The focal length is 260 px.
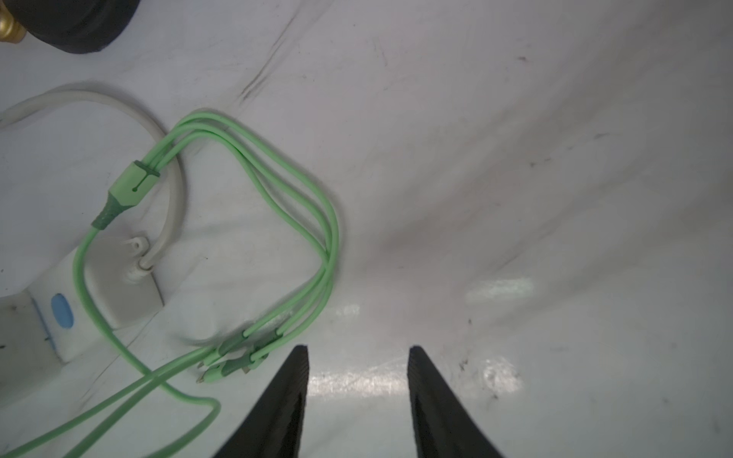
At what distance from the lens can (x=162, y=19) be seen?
158mm

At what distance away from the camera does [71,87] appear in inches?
6.93

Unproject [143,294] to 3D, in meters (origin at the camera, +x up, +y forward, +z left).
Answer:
(-0.044, 0.162, 0.136)

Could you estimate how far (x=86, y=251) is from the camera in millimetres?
147

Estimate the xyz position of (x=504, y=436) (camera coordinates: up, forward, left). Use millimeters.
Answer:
(-103, 130, -74)

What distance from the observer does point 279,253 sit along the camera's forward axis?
0.151 metres

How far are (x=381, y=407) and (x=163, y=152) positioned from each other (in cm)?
18.9

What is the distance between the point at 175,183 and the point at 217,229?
3.7 cm

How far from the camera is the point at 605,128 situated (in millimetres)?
114

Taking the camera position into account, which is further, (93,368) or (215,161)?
(93,368)

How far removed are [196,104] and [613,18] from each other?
216 mm

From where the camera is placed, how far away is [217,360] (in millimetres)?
163

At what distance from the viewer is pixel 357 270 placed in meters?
0.141

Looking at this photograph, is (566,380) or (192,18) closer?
(566,380)

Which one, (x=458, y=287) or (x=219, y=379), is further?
(x=219, y=379)

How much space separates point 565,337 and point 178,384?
0.230 metres

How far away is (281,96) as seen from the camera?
14.5 cm
